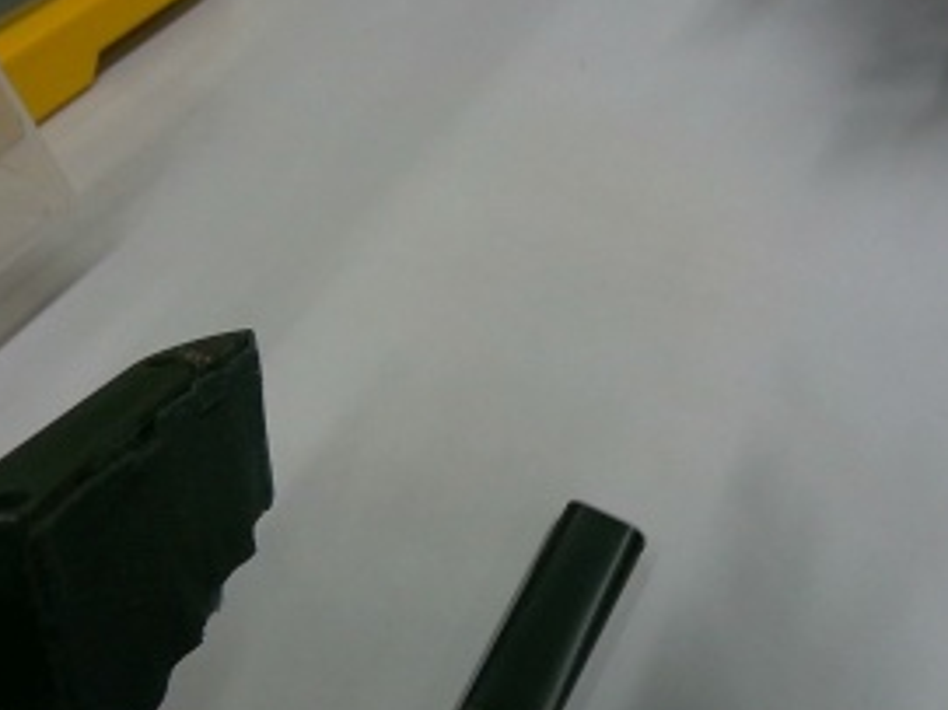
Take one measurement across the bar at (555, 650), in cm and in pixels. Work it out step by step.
Real span ~ 1.8 cm
Edges: (502, 624), (587, 667)
Span in the image = sqrt((587 - 502)**2 + (667 - 624)**2) = 95 px
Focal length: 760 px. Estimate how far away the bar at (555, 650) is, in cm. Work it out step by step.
Depth = focal length * real span / span in the image = 760 * 1.8 / 95 = 14.4 cm
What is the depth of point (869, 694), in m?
0.149
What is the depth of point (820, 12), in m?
0.301
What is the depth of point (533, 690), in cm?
14.1
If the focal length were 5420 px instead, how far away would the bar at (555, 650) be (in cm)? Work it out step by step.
Depth = focal length * real span / span in the image = 5420 * 1.8 / 95 = 102.7 cm
